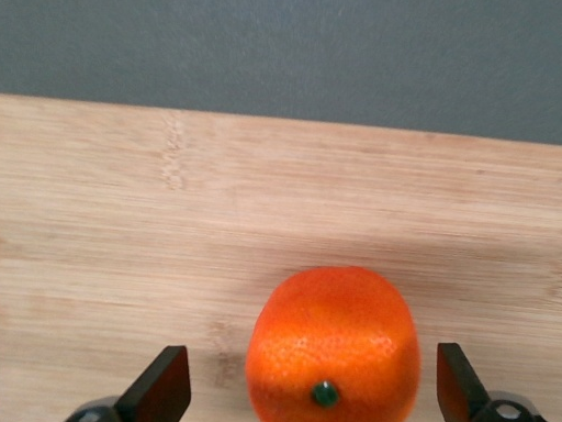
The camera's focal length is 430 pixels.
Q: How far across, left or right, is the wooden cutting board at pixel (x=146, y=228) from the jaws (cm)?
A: Left by 7.9 cm
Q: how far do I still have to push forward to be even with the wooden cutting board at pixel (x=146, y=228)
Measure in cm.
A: 3.3 cm
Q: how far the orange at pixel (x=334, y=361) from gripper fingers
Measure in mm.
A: 29 mm
